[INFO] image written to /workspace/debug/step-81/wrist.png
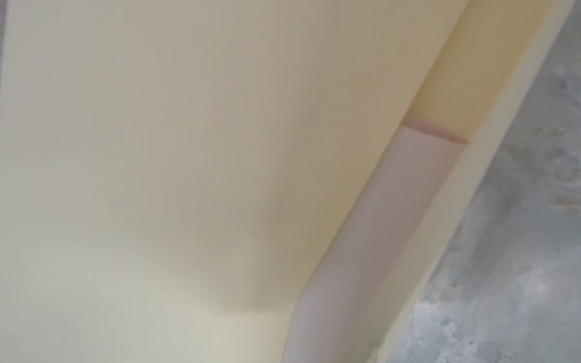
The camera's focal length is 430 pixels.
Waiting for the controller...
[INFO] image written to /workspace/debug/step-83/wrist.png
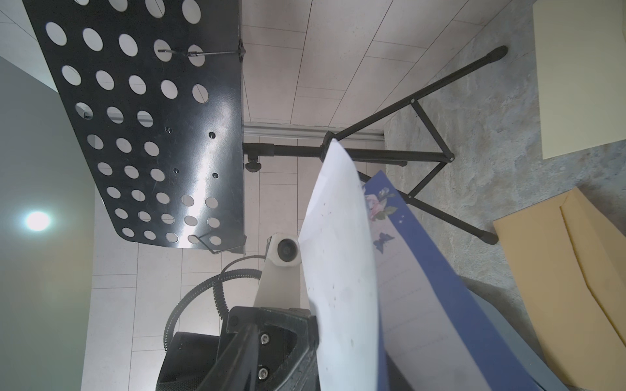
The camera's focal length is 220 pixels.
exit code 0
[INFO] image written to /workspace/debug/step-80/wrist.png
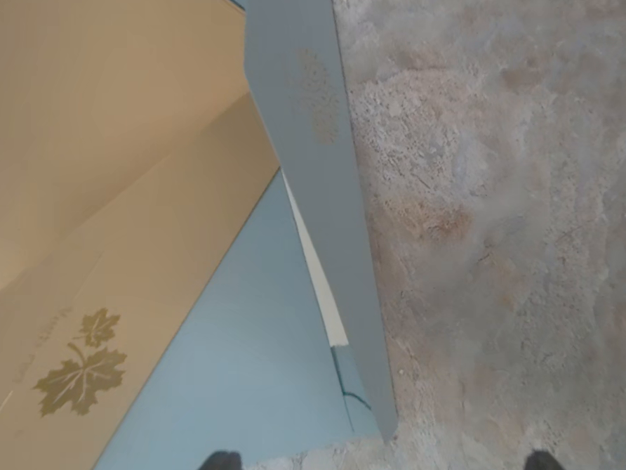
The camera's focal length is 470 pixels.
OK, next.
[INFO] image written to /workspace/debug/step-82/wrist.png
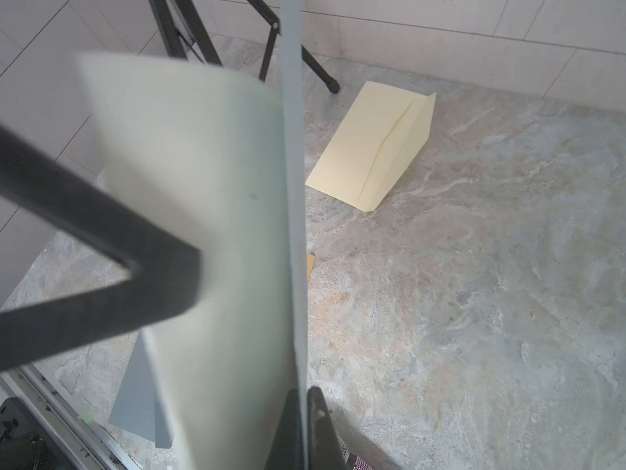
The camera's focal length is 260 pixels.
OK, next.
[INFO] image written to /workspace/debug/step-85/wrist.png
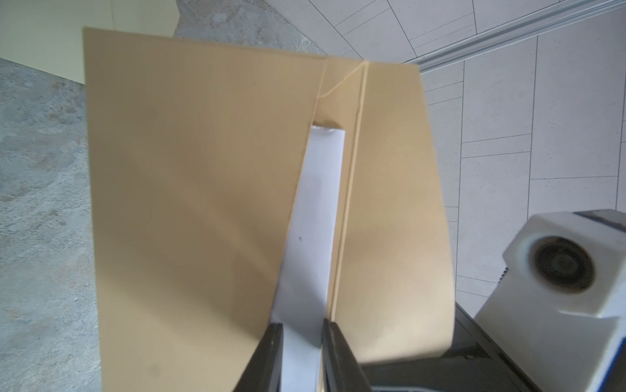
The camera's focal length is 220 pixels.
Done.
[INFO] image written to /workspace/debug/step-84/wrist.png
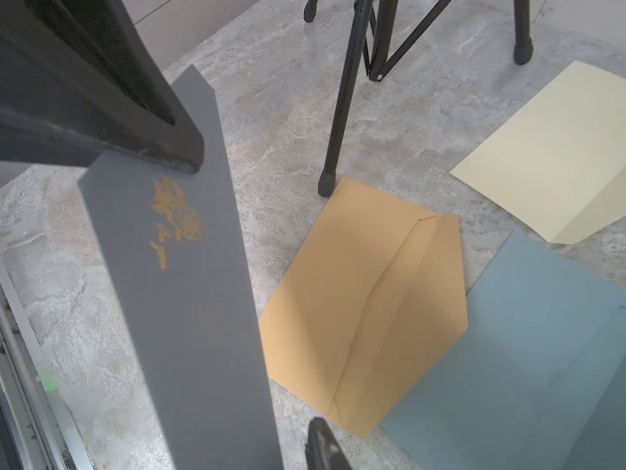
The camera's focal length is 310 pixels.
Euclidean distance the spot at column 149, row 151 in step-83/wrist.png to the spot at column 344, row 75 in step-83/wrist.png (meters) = 0.442
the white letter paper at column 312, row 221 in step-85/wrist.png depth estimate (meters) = 0.086
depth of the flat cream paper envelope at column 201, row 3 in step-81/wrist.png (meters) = 0.094
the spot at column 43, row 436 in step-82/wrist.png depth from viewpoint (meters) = 0.362
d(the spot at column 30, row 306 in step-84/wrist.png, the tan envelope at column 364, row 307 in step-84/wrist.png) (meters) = 0.374
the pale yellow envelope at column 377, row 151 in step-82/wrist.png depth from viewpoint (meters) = 0.443
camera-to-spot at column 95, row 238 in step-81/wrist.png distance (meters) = 0.122
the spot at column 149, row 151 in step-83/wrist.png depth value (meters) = 0.362
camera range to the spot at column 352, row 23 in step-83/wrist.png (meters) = 0.400
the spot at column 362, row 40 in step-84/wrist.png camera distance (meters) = 0.283
